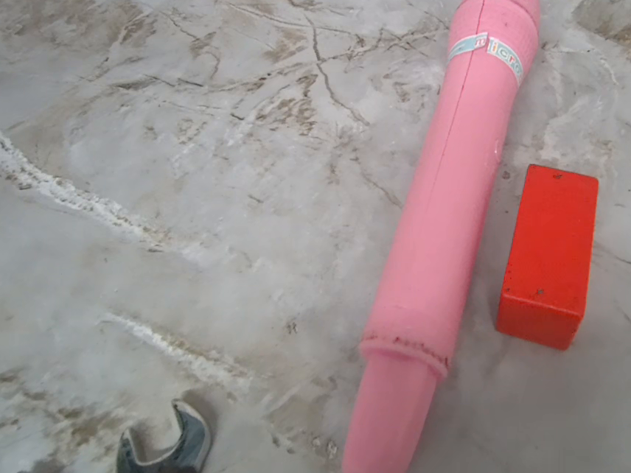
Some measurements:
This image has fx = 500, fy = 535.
What's the distance from my viewpoint to the spot at (585, 183)? Roughly is fine. Reply in plain English.
It's 7 inches away.
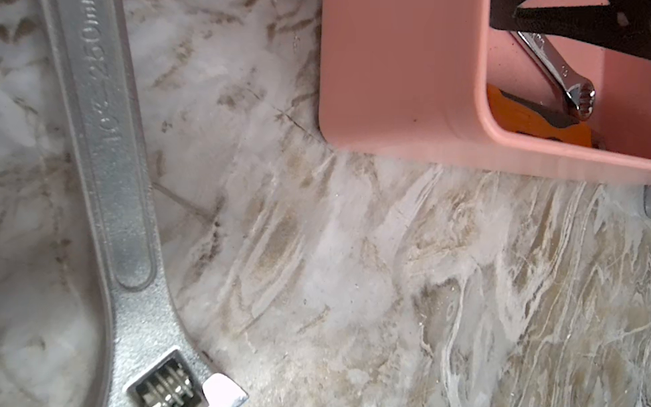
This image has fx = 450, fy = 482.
What's the distance from my viewpoint to the spot at (494, 295)? Roughly is fine. Reply in plain English.
It's 10 inches away.
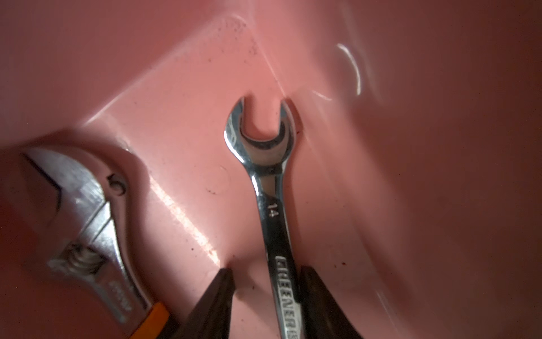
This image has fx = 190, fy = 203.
What's the distance from my viewpoint to the spot at (130, 308)? Roughly is fine. Reply in plain English.
It's 4 inches away.
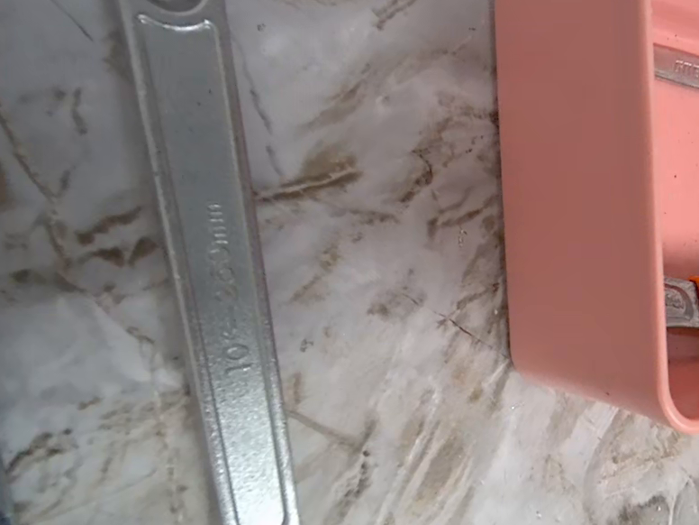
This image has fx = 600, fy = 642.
What's the distance from my viewpoint to the spot at (109, 52)? Roughly is fine. Reply in plain English.
It's 7 inches away.
